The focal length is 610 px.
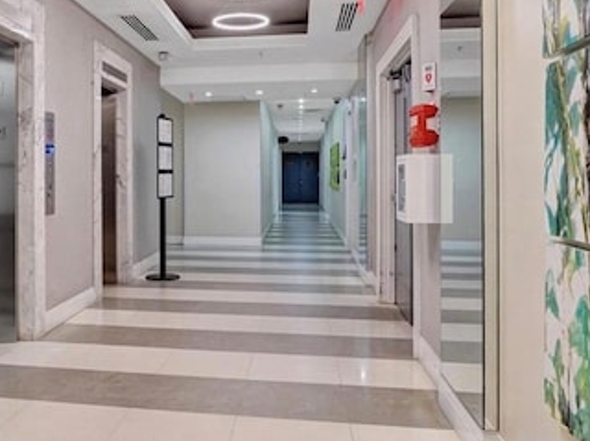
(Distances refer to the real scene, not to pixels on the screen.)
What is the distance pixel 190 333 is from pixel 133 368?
1.13 metres

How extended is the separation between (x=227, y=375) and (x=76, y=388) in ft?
3.61

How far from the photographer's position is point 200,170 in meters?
12.9

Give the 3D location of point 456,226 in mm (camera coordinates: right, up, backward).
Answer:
(892, -17, -3721)

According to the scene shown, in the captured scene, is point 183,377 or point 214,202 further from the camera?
point 214,202

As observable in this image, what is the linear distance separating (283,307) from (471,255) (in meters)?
3.81

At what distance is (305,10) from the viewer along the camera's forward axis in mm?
8392

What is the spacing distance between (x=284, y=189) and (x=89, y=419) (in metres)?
27.5

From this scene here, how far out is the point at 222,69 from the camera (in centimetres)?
996

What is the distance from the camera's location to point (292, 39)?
8.77 metres

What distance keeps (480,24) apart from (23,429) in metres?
3.36

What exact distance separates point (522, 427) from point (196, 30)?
758 centimetres

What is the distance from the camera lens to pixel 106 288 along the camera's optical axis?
7829 mm

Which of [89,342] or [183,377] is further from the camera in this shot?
[89,342]

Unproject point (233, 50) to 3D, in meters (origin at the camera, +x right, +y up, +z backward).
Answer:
(-0.96, 2.63, -9.20)

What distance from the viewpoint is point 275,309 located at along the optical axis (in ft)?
22.8

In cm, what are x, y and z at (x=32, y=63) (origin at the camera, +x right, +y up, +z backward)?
(-234, 140, -504)

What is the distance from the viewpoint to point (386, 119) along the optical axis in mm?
7005

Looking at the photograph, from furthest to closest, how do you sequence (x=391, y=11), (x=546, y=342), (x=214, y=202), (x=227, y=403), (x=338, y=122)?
(x=338, y=122), (x=214, y=202), (x=391, y=11), (x=227, y=403), (x=546, y=342)

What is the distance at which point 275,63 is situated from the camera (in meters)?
10.1

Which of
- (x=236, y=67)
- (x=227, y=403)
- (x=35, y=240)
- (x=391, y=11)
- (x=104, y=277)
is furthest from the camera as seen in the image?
(x=236, y=67)

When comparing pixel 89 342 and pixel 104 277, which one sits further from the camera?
pixel 104 277

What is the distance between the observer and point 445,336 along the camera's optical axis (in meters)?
4.01
